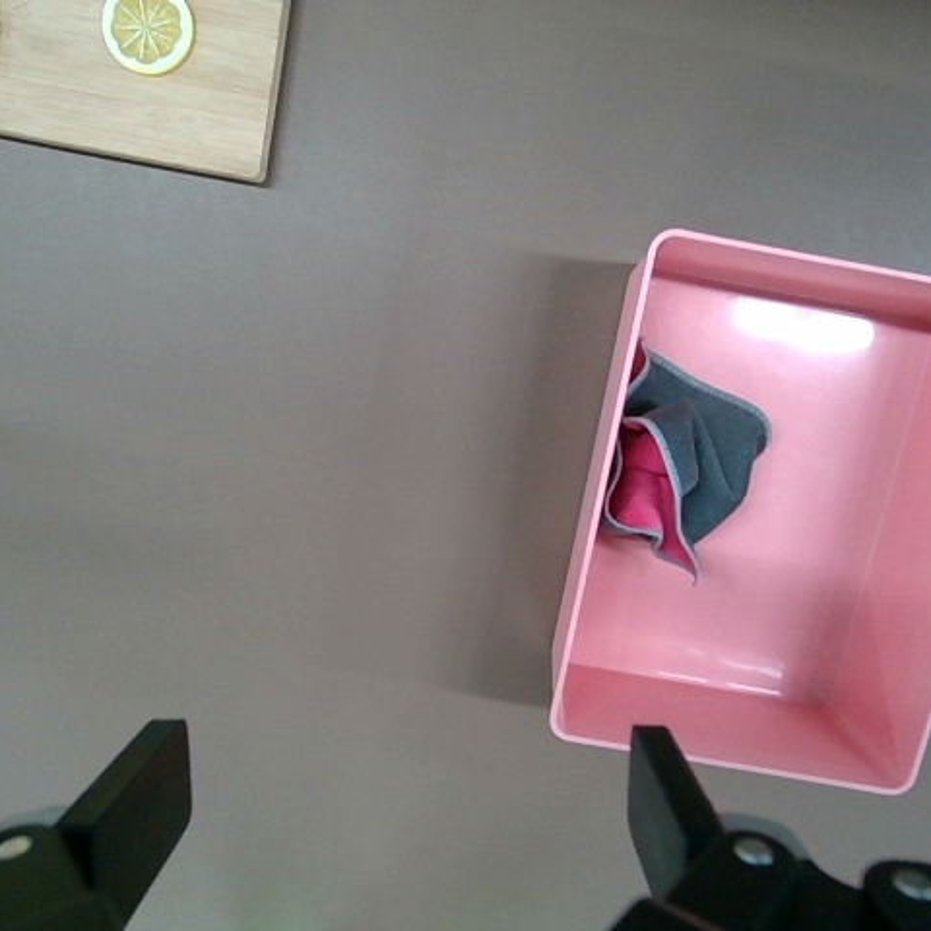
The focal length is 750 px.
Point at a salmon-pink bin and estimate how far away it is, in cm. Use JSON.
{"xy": [800, 664], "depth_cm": 57.2}
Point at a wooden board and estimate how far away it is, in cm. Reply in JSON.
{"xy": [55, 88], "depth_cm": 50.0}
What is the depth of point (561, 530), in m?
0.559
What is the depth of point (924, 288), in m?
0.435
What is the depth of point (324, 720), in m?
0.589
